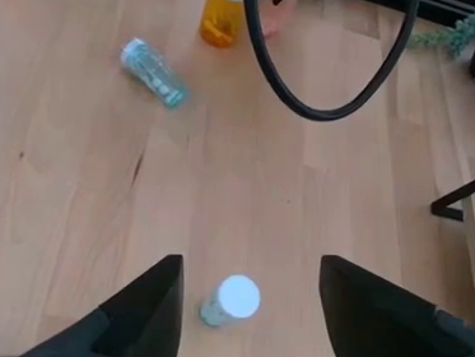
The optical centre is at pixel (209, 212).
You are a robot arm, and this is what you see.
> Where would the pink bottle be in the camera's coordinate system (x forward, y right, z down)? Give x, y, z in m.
(0.409, 0.066, -0.194)
